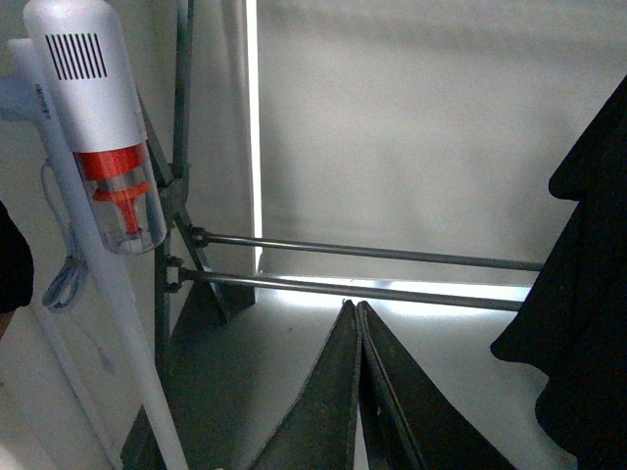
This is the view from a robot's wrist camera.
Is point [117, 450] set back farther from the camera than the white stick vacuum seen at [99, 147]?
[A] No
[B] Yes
B
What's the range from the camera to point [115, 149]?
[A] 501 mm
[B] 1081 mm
A
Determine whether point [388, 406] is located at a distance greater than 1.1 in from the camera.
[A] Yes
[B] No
A
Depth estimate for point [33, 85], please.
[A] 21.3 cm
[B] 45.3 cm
B
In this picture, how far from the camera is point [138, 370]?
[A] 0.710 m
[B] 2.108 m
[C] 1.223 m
A
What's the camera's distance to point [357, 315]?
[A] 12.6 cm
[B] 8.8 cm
B
